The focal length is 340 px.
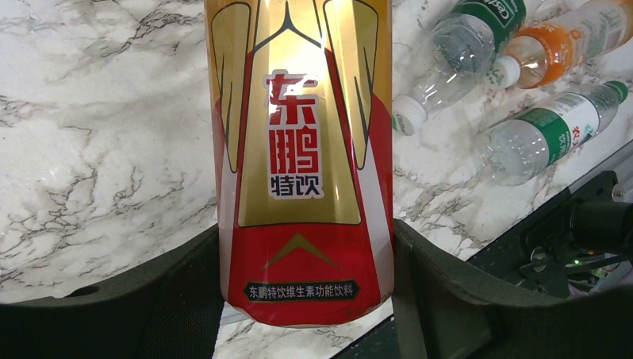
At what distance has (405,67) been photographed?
332 millimetres

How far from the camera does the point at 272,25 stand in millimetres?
98

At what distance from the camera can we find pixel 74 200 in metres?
0.232

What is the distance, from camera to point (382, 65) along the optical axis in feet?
0.356

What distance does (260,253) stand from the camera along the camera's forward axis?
111 mm

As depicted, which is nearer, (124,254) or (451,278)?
(451,278)

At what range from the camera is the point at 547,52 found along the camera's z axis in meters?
0.324

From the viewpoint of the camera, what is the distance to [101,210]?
238mm

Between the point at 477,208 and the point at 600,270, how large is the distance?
195 mm

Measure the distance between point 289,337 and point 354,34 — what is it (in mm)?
261

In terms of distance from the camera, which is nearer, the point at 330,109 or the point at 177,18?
the point at 330,109

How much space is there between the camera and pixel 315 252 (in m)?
0.109

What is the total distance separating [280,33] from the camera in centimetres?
9.8

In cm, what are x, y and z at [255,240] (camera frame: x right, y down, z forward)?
(-1.9, 1.9, 11.0)

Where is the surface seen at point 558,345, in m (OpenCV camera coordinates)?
(0.032, 0.022, 0.044)

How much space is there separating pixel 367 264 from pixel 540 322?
7.0 centimetres

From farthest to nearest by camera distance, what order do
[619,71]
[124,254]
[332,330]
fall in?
[619,71]
[332,330]
[124,254]

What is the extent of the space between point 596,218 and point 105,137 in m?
0.509

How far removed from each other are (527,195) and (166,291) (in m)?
0.432

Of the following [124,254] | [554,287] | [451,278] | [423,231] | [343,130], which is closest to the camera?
[451,278]

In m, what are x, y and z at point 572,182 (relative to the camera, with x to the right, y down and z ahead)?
(0.336, 0.004, 0.437)

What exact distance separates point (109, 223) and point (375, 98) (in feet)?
0.709

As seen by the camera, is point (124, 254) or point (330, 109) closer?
point (330, 109)
